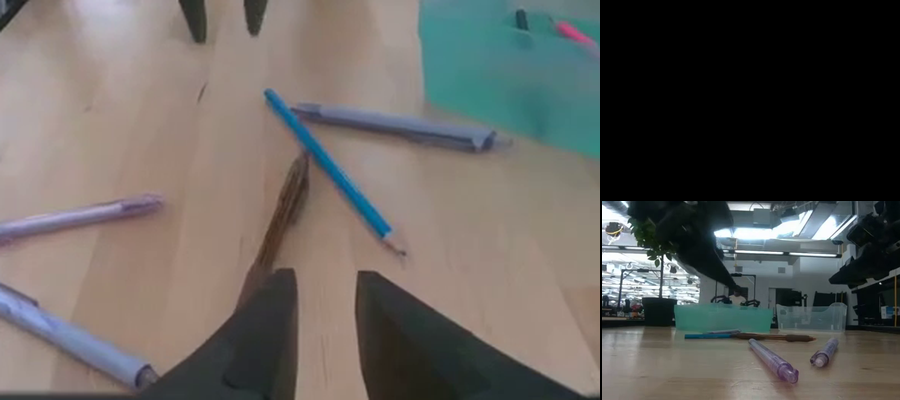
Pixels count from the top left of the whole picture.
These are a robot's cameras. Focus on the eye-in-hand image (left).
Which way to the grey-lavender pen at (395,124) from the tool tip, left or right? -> To reach the grey-lavender pen at (395,124), the hand has to go right.
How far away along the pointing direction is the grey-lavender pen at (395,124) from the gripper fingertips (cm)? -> The forward distance from the fingertips along the gripper's axis to the grey-lavender pen at (395,124) is 22 centimeters.
